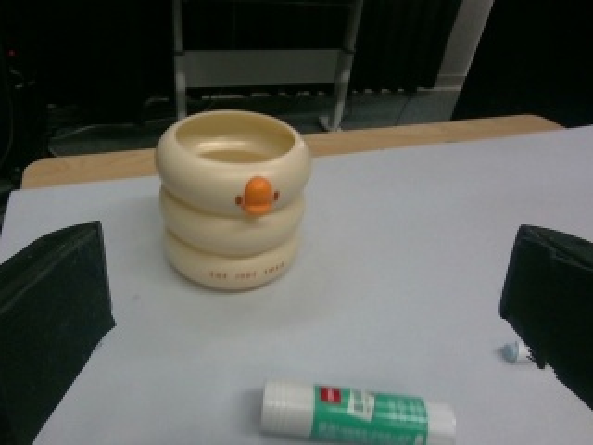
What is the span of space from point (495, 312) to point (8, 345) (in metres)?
0.312

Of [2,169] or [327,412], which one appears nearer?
[327,412]

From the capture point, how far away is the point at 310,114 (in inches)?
84.69

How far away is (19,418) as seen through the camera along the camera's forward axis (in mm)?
59

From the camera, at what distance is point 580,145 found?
0.588 meters

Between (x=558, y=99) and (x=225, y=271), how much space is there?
48.49 inches

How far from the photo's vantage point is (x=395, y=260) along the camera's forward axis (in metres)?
0.334

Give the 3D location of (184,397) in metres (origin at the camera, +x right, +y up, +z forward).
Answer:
(-0.062, -0.097, 0.217)

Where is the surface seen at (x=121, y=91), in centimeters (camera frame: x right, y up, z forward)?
(-74.2, 55.3, 164.9)

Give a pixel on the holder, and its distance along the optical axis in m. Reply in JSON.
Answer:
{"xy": [232, 203], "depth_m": 0.231}

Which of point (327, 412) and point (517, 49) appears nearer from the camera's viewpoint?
point (327, 412)

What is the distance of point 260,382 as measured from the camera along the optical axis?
23.1cm

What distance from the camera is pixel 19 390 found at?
5.9 centimetres

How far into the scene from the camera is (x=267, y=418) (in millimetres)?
201

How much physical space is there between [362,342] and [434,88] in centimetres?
278.1

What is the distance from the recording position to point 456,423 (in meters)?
0.228

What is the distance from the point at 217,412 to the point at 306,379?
5.5 cm

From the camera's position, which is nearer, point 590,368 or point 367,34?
point 590,368

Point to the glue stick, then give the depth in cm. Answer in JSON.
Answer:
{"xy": [356, 414], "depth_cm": 20.1}
